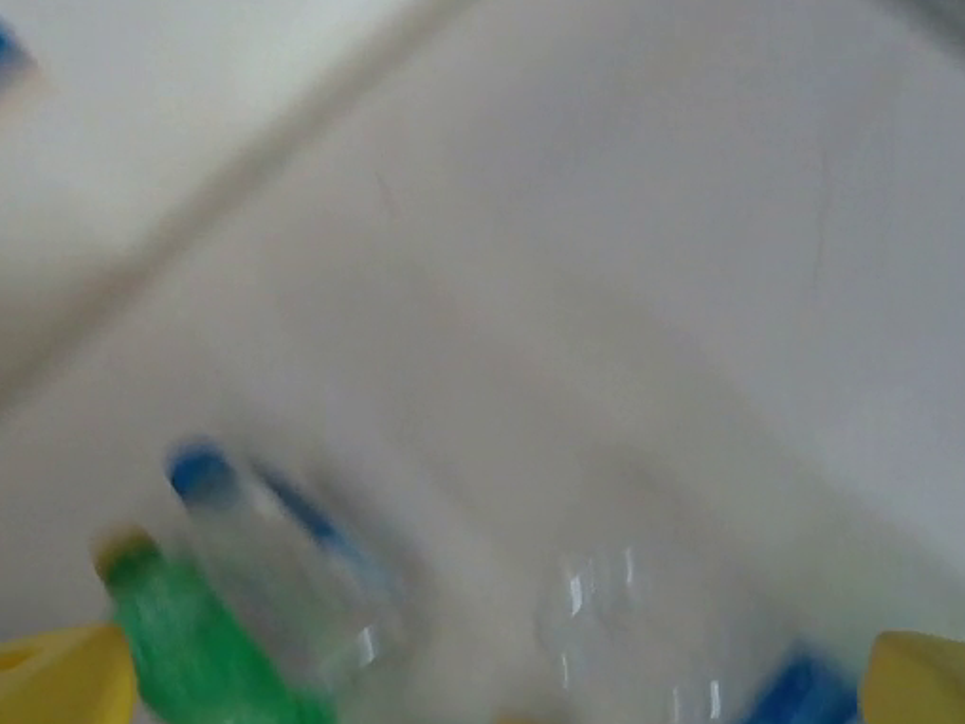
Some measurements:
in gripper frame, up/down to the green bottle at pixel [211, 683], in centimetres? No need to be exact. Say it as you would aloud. Down: eighteen centimetres
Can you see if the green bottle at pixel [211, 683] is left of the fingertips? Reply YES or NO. YES
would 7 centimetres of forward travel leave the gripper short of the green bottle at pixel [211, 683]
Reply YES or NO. YES
